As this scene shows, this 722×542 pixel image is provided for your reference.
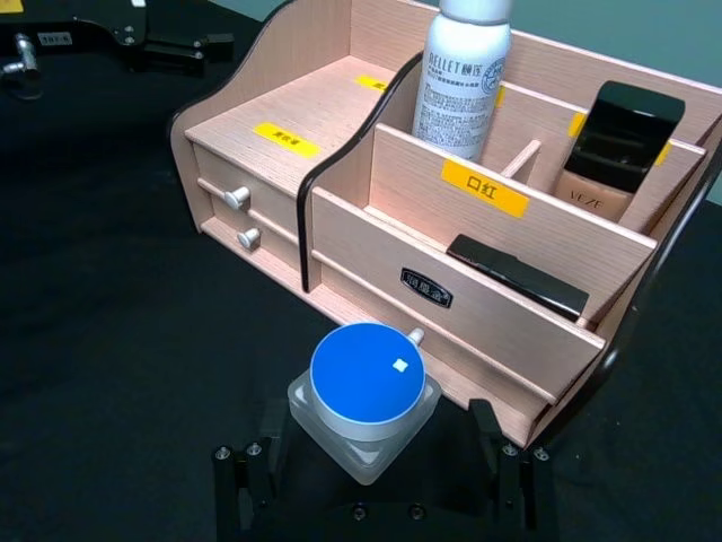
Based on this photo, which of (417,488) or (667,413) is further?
(667,413)

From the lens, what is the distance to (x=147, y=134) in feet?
1.424

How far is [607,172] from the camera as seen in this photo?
8.79 inches

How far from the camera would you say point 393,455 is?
0.211 metres

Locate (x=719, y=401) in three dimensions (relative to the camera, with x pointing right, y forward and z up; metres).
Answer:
(0.217, 0.264, -0.078)

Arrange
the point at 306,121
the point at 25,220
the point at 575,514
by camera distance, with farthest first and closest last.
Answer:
1. the point at 25,220
2. the point at 306,121
3. the point at 575,514

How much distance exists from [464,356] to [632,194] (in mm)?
120

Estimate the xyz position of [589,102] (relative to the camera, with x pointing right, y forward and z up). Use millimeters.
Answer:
(149, 284, 109)

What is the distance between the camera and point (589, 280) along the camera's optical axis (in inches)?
9.00

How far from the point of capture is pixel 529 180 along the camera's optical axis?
0.931ft

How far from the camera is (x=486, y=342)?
220 millimetres

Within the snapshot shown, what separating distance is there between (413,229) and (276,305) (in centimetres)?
10.3

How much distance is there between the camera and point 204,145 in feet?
0.922

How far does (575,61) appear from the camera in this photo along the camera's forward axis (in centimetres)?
27.6

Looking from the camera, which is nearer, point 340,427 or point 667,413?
point 340,427

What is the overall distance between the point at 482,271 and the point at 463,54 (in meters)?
0.112

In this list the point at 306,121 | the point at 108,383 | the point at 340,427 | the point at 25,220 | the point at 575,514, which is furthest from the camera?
the point at 25,220

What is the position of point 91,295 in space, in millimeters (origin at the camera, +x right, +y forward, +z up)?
(-180, 299, -16)

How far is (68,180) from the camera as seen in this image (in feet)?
1.254

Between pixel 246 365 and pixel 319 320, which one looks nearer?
pixel 246 365

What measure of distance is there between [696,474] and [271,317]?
25.6cm

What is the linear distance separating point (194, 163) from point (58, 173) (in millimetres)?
173

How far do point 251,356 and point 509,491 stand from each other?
0.183 metres
